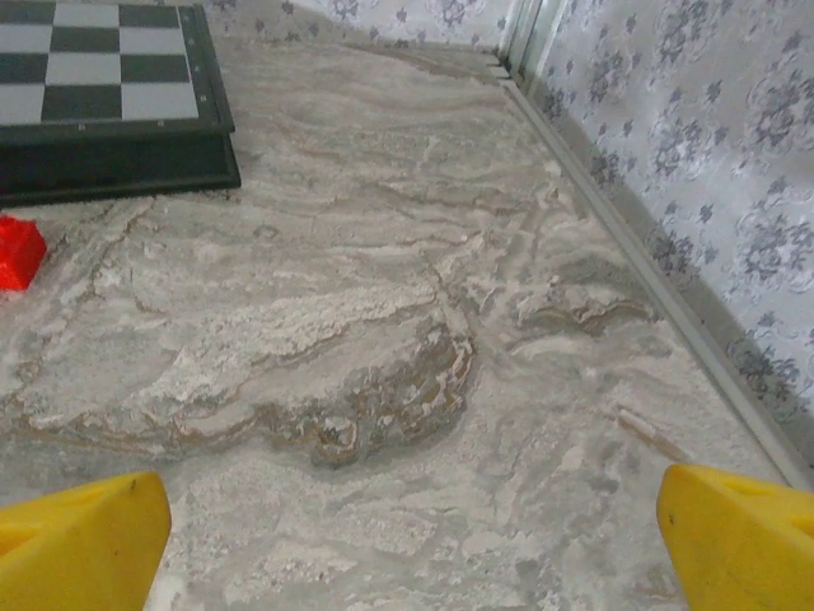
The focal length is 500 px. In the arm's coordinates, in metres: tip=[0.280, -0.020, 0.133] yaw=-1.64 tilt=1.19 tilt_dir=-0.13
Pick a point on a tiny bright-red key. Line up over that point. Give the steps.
Tiny bright-red key: pixel (23, 248)
Where the gripper would land: below the picture
Gap right in the picture ≈ -0.178 m
Gap up in the picture ≈ 0.146 m
Picture right, in the arm's axes = (cos(yaw), sin(yaw)) = (cos(-1.64), sin(-1.64)) = (-0.069, -0.998)
Picture up, in the arm's axes = (-sin(yaw), cos(yaw)) = (0.998, -0.069)
Move = gap right * picture right + gap up * picture up = -0.178 * (-0.069, -0.998) + 0.146 * (0.998, -0.069) = (0.158, 0.168) m
New position = tip + move = (0.280, -0.020) + (0.158, 0.168) = (0.438, 0.148) m
Length of the move = sqrt(0.158^2 + 0.168^2) = 0.231 m
Already lined up (within 0.02 m)? 0.231 >= 0.02, so no
